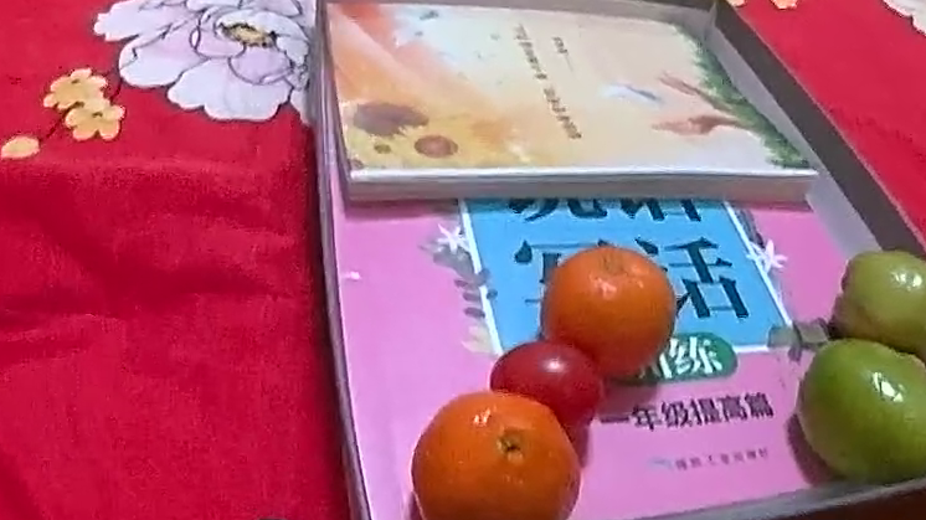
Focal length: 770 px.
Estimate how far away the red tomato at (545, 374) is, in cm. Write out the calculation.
True span ≈ 2.9 cm
Edges: (506, 352), (598, 404)
Span in the image = √((598 − 506)² + (404 − 352)²) = 106 px
Depth = focal length × true span ÷ span in the image = 770 × 2.9 ÷ 106 = 21.1 cm
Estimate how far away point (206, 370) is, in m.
0.21
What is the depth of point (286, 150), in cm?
27.2
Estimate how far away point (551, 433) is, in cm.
17.6
